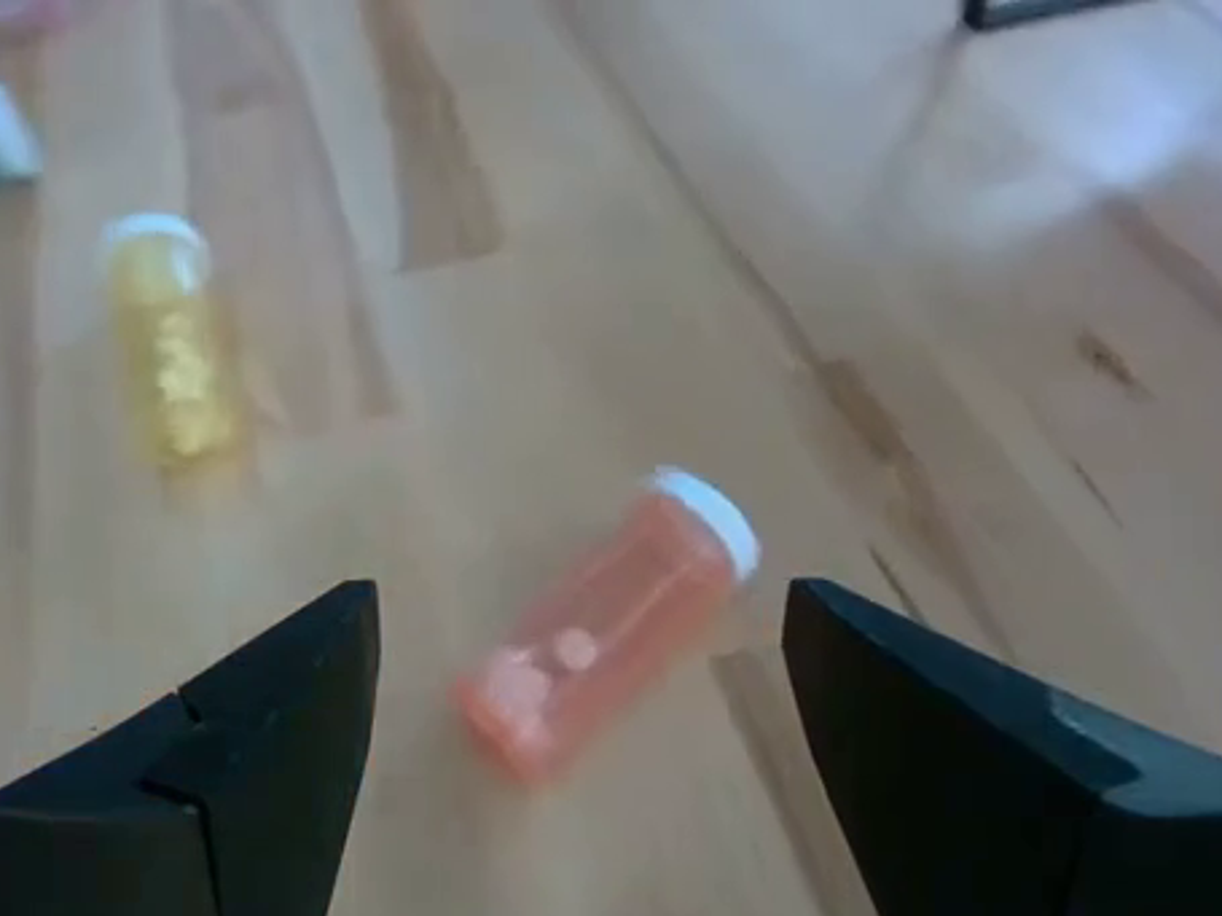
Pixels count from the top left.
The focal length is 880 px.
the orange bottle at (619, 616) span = 0.066 meters
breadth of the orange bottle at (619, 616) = 0.027 meters
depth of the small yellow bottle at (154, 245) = 0.214 meters
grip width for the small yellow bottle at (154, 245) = 0.023 meters
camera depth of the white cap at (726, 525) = 0.166 meters
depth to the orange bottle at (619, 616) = 0.172 meters
